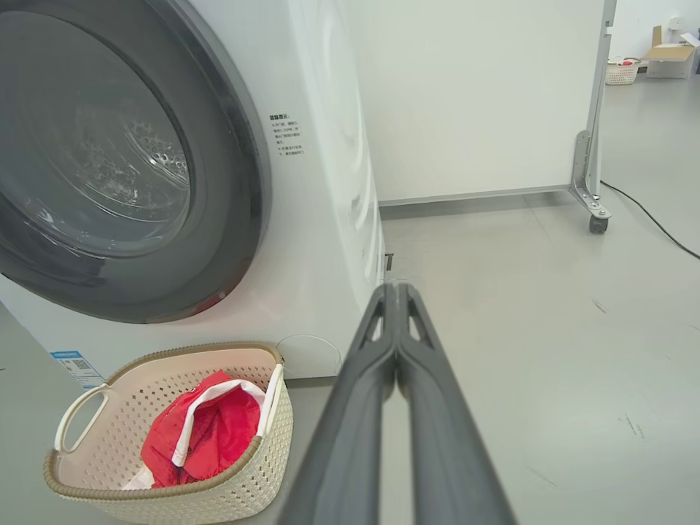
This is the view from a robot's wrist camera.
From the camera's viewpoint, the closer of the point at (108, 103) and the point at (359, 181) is the point at (108, 103).
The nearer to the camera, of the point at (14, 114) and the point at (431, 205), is the point at (14, 114).
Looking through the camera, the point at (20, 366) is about 89cm away.
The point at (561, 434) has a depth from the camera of 48cm.
